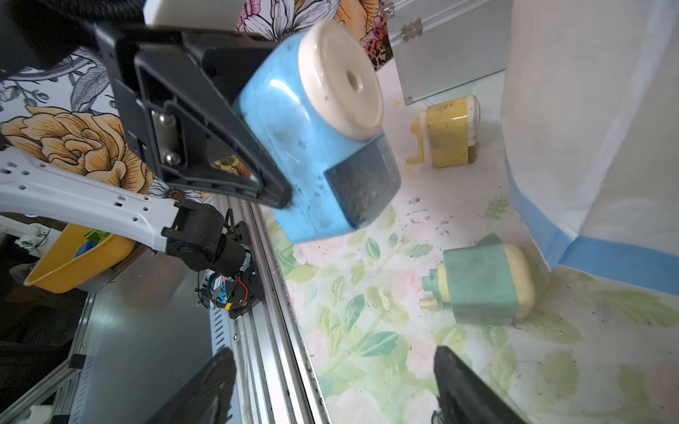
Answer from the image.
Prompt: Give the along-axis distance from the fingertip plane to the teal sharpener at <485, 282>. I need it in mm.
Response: around 98mm

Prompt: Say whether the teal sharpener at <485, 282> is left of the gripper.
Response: no

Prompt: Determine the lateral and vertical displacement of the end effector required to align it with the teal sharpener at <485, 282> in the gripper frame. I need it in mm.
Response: 129mm right and 46mm down

